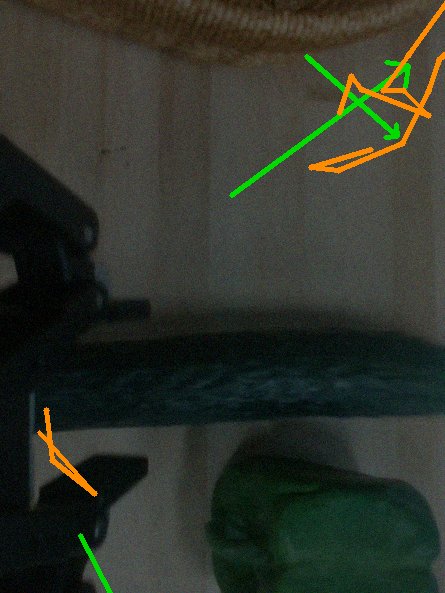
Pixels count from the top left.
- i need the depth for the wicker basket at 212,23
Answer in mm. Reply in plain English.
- Around 197 millimetres.
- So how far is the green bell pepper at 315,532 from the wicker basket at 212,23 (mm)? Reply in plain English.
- That's roughly 178 millimetres.
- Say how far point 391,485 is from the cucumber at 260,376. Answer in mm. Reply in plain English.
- My estimate is 66 millimetres.
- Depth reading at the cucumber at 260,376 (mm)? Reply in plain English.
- Looks like 201 millimetres.
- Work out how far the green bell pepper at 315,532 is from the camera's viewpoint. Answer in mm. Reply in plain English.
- It's roughly 192 millimetres from the lens.
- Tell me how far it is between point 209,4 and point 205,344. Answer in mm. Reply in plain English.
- roughly 117 millimetres
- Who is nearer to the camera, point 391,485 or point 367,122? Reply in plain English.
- Closer: point 391,485
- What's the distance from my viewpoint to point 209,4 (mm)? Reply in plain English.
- Looks like 191 millimetres.
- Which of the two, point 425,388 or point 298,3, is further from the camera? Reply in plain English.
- The more distant is point 298,3.
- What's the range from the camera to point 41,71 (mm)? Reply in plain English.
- Roughly 247 millimetres.
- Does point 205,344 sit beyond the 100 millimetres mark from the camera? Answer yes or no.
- yes
